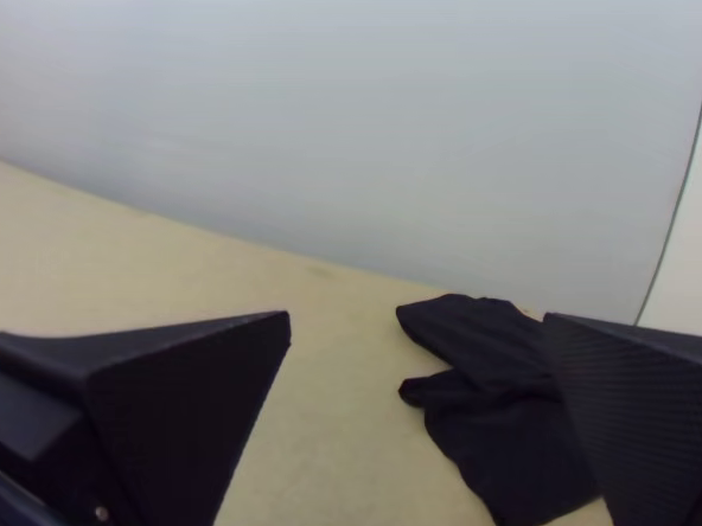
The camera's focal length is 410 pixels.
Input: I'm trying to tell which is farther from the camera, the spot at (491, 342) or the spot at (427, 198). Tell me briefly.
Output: The spot at (427, 198) is deeper.
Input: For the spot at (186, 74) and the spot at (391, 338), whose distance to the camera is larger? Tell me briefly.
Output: The spot at (186, 74) is farther.
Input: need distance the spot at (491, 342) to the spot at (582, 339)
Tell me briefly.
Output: 11.9 in
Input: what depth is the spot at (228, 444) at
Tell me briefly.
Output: I'd say 3.2 in.
